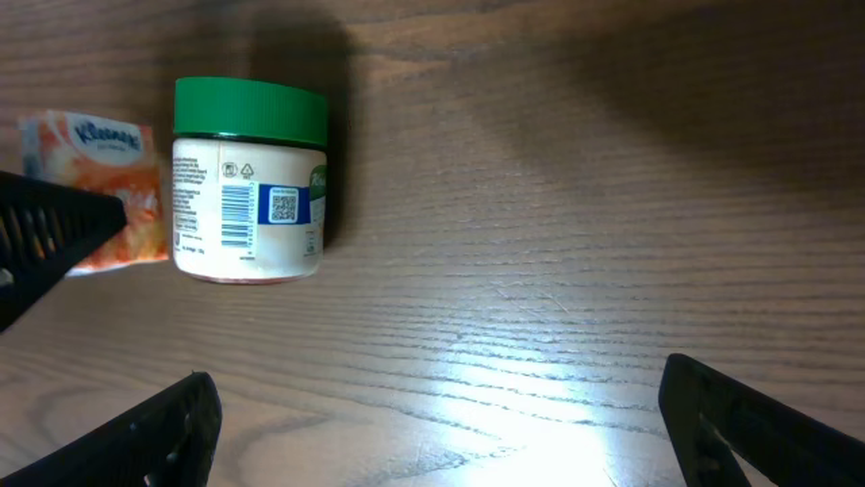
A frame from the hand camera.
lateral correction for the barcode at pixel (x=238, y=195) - Left
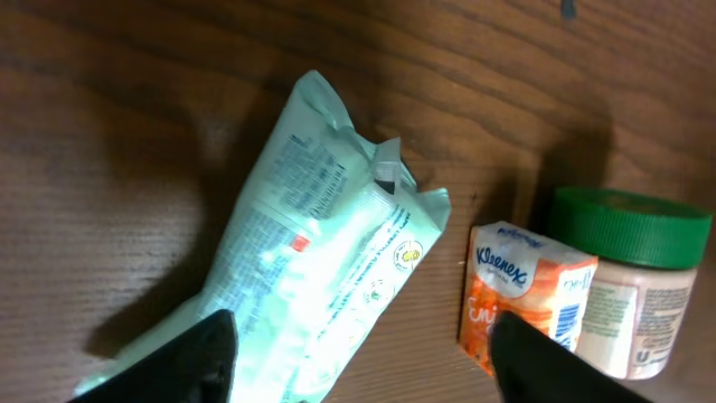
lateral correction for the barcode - Right
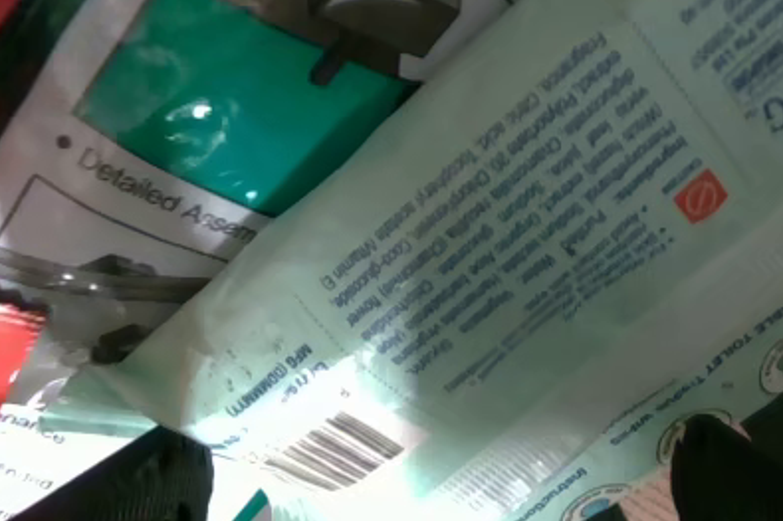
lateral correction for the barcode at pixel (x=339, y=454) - Left
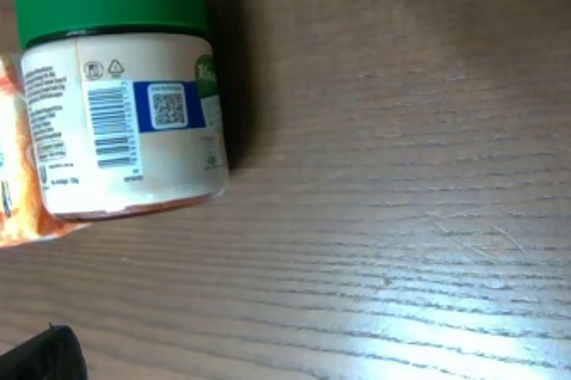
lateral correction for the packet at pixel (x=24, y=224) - Left
